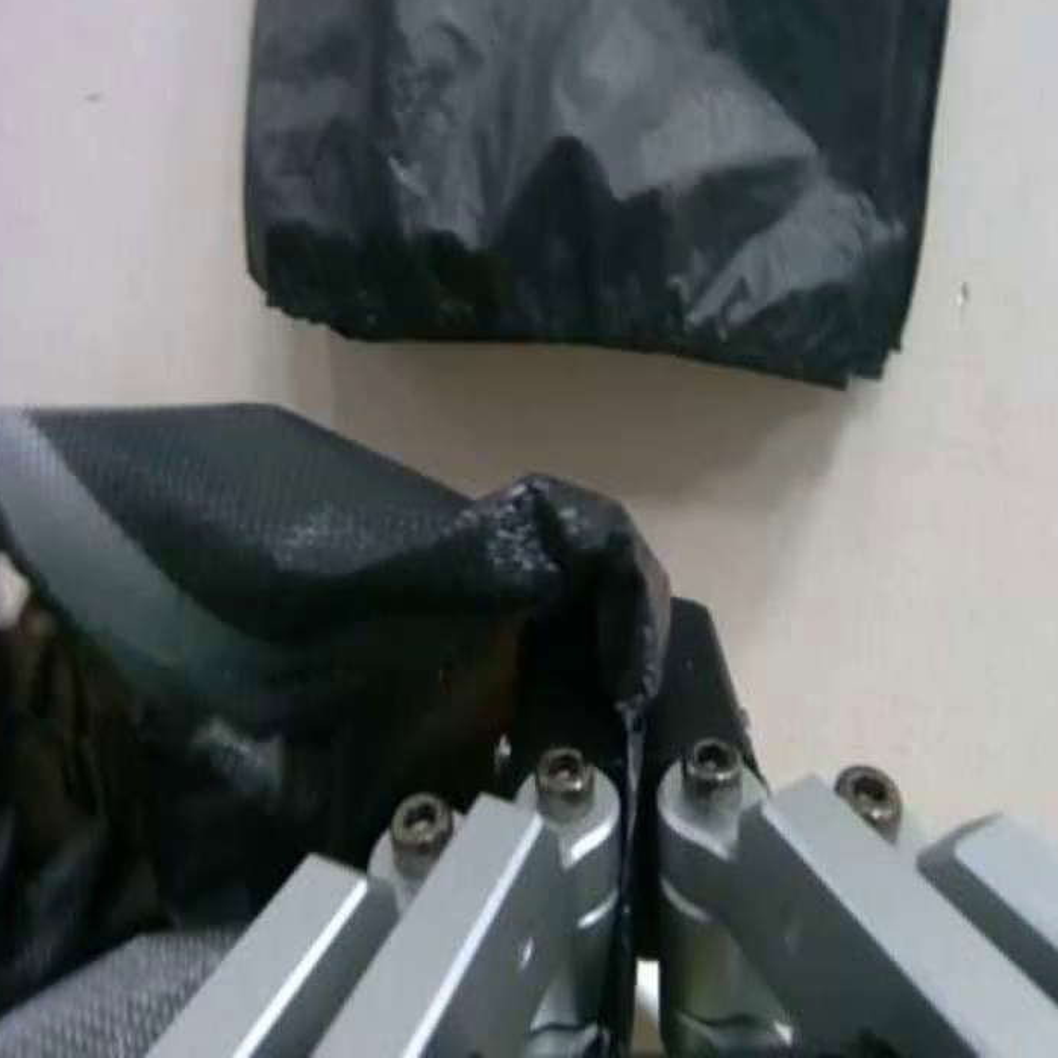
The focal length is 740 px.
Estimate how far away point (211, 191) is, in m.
0.423
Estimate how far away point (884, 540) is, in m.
0.378
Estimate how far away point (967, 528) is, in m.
0.365
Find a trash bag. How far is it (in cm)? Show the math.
Pixel: (626, 158)
Edge pixels: (248, 133), (927, 178)
Size in pixels = √((927 − 248)² + (178 − 133)²) = 680 px
Actual size ≈ 30.3 cm
Depth = focal length × actual size ÷ size in pixels = 740 × 30.3 ÷ 680 = 33.0 cm
